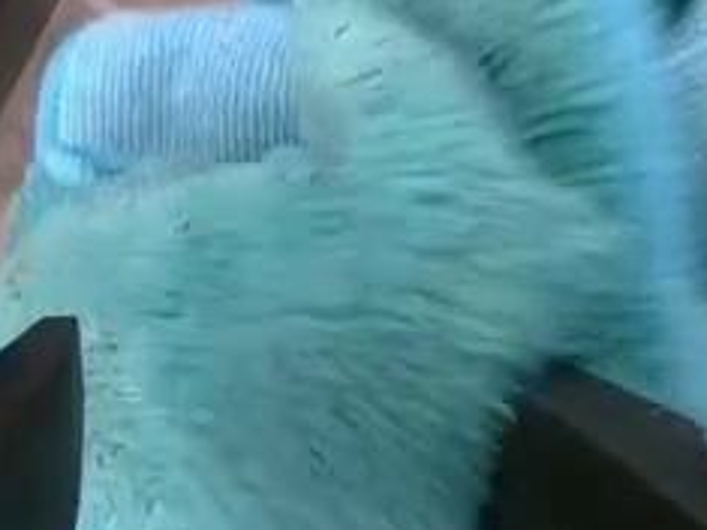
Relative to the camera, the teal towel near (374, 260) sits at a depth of 0.101m.
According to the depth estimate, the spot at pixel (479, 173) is 0.101m from the camera.
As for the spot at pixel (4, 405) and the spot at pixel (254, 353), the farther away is the spot at pixel (254, 353).
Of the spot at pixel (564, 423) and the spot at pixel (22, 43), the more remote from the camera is the spot at pixel (22, 43).
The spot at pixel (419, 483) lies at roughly 0.101m from the camera.
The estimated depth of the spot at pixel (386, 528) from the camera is 0.103m.
